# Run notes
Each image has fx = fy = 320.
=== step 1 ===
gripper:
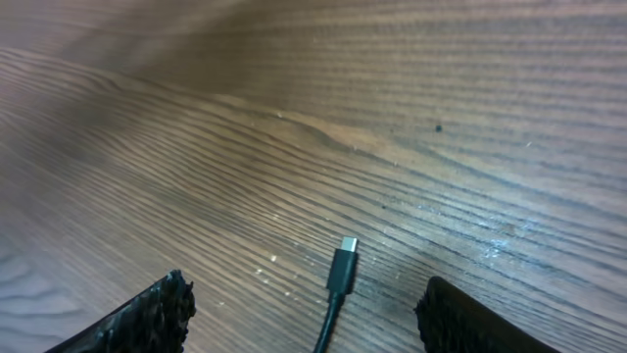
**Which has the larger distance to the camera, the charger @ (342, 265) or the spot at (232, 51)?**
spot at (232, 51)

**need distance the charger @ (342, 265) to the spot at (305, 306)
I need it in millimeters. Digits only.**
29

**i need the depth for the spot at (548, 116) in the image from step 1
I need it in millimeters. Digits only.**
154

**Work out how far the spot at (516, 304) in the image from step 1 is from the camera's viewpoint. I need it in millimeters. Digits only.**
133

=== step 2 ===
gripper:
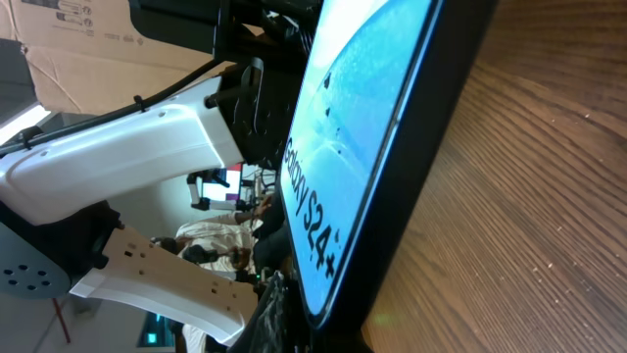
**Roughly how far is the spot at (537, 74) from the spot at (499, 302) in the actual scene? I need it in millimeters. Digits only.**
157

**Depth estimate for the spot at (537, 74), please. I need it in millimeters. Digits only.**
209

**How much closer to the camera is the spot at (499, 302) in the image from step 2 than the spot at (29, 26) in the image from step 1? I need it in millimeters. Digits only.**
138

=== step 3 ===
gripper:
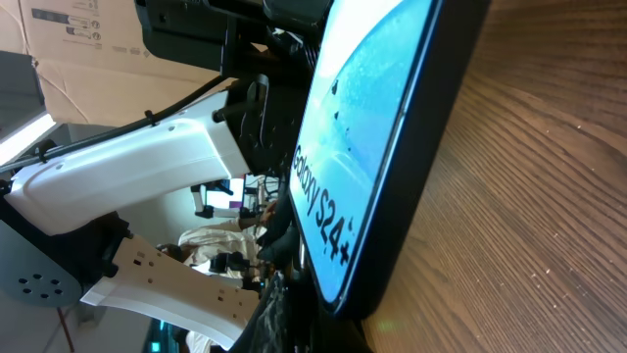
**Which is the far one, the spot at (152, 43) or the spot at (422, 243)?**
spot at (422, 243)

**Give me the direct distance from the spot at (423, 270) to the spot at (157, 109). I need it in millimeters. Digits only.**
831

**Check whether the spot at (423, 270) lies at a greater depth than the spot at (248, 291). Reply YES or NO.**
NO

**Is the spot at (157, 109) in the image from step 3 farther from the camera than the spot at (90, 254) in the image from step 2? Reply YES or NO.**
YES

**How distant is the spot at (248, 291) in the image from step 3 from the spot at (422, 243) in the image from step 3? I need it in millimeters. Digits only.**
229

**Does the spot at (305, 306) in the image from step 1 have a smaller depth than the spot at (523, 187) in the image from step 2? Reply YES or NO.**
YES

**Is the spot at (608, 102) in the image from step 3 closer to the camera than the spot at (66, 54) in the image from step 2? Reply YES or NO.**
YES

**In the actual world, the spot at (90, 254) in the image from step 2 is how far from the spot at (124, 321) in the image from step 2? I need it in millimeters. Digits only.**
4634

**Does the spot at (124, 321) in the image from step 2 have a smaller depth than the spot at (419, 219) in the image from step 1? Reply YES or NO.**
NO

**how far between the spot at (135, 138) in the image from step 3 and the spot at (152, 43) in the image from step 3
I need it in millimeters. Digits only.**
74

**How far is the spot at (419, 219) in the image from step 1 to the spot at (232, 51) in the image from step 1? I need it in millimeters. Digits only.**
180

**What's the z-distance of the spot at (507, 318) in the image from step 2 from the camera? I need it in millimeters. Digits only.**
212

